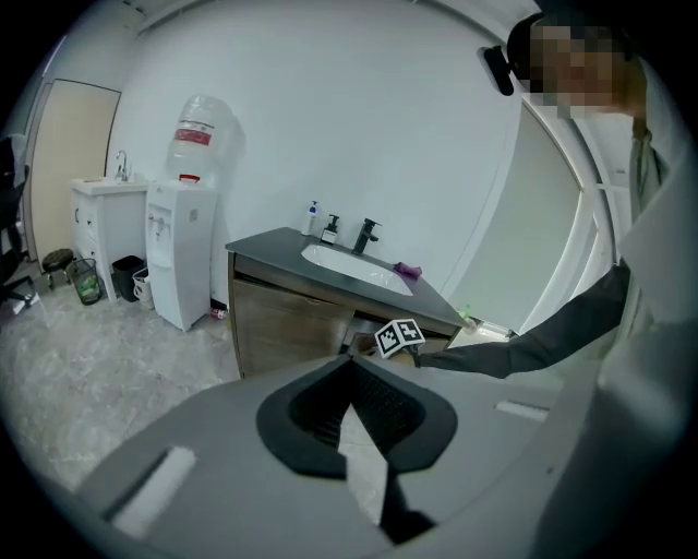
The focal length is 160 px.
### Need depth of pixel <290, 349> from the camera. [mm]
about 524 mm

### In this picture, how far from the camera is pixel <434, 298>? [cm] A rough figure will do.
about 62 cm

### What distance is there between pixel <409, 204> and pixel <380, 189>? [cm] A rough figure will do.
about 17 cm

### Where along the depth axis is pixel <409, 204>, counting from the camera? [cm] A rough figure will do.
about 77 cm

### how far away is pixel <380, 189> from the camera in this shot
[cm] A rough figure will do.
about 74 cm

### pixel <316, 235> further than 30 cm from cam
yes

